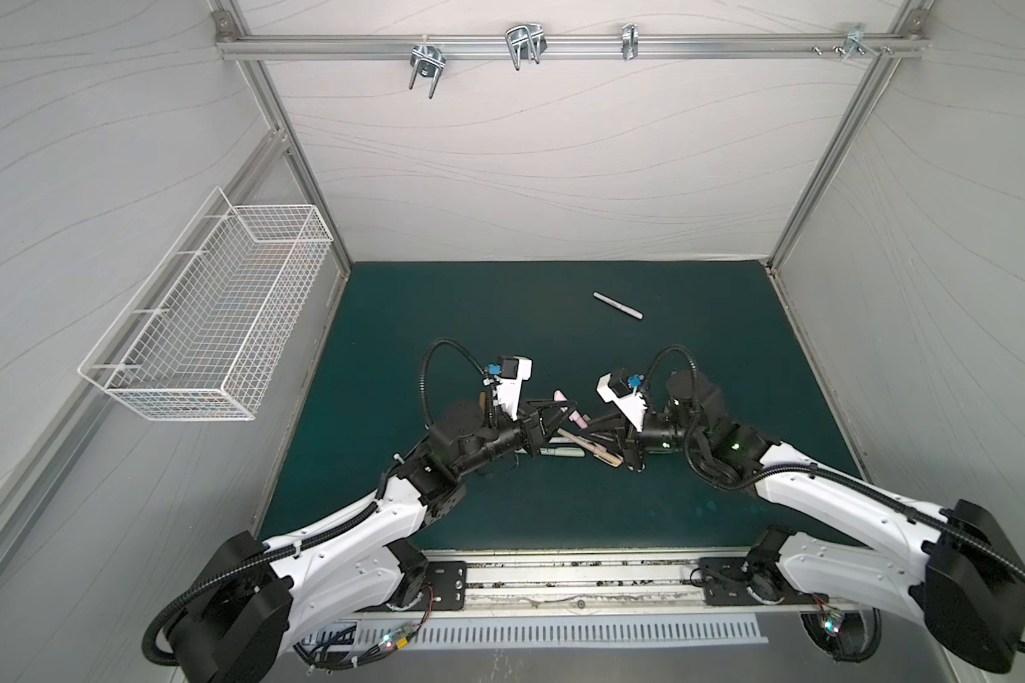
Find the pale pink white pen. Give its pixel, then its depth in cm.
(619, 305), 115.0 cm
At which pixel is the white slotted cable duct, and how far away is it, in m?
(614, 630), 0.719 m
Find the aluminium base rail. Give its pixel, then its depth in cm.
(517, 586), 76.3 cm
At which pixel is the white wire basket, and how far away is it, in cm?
(212, 317), 71.3 cm
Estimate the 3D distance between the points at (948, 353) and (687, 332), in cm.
47.7
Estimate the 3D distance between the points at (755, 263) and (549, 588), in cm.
97.8
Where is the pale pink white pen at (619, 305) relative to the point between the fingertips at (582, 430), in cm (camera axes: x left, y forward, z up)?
-12.7, 40.0, 20.8
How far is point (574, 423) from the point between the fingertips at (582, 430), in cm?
2.6
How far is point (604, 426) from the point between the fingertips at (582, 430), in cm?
5.5
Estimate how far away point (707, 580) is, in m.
0.754
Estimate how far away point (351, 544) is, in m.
0.490
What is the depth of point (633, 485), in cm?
86.8
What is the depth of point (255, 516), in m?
0.869
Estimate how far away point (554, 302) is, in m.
1.175
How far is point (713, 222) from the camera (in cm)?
118.8
